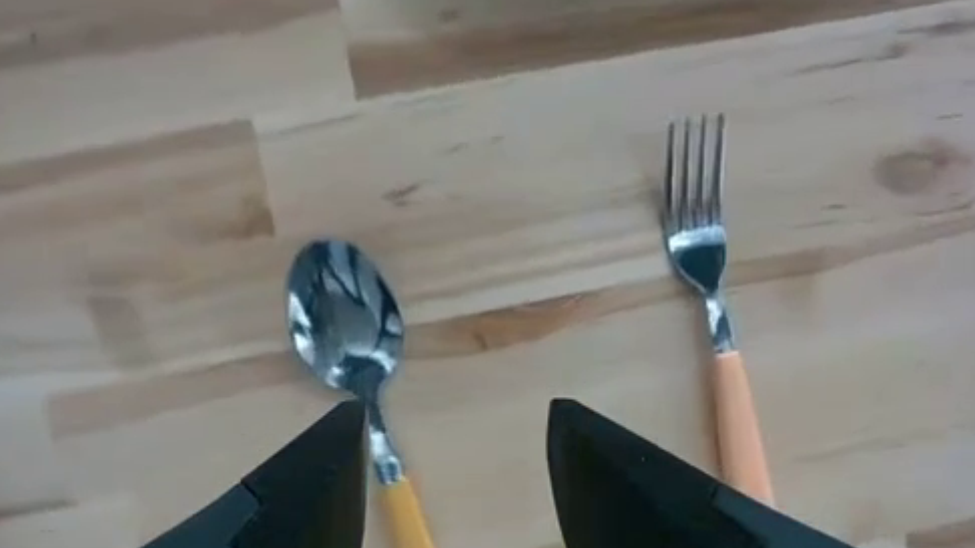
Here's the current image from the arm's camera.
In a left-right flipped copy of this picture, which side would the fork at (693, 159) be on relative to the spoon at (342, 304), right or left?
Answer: Left
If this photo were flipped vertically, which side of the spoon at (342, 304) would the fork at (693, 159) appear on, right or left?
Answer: Right
